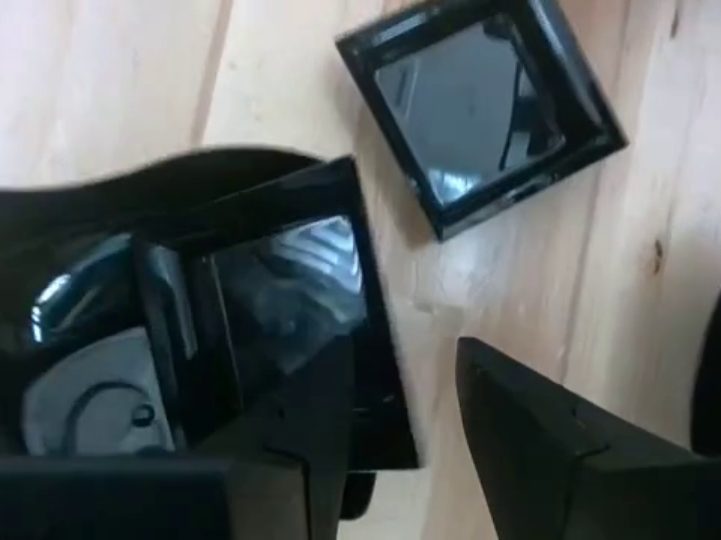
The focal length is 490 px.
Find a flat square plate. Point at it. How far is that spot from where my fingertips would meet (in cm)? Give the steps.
Where the fingertips would meet: at (408, 354), depth ≈ 10.9 cm
Flat square plate: at (481, 104), depth ≈ 14.2 cm
Ahead = object depth - fingertip depth = 14.2 - 10.9 = 3.3 cm
Right of the fingertips ≈ 2.5 cm
Down from the fingertips ≈ -6.8 cm
Distance = √(ahead² + right² + down²) = √(3.3² + 2.5² + (-6.8)²) = 8.0 cm
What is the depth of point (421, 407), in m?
0.146
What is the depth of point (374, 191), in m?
0.146
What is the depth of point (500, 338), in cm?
14.8
